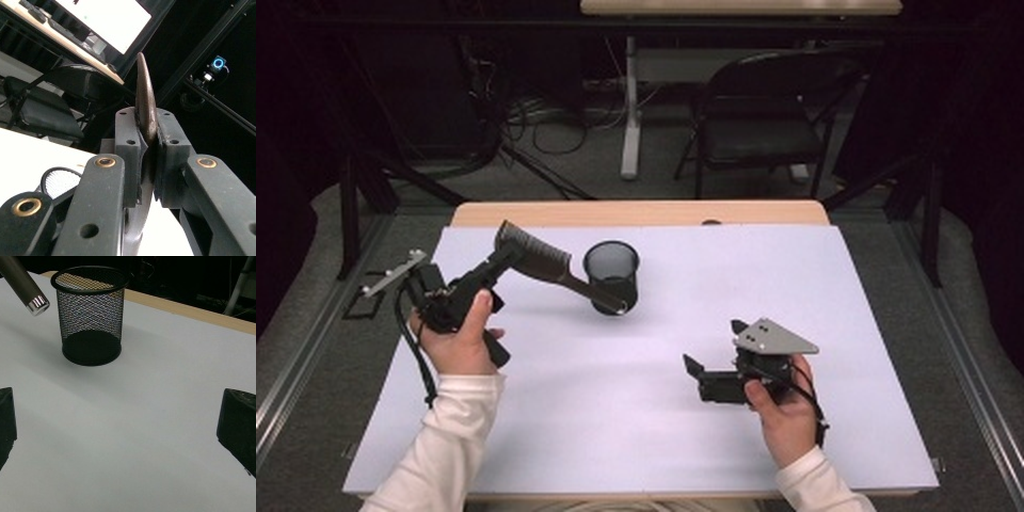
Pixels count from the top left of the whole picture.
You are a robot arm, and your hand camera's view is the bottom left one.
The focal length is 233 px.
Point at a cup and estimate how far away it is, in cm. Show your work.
Pixel: (90, 315)
Edges: (59, 315), (122, 315)
Size in pixels = 122 - 59 = 63 px
Actual size ≈ 7.4 cm
Distance from the camera = focal length · actual size / size in pixels = 233 · 7.4 / 63 = 27.4 cm
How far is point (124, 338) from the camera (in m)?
0.349
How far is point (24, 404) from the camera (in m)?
0.252
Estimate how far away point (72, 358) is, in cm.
30.3
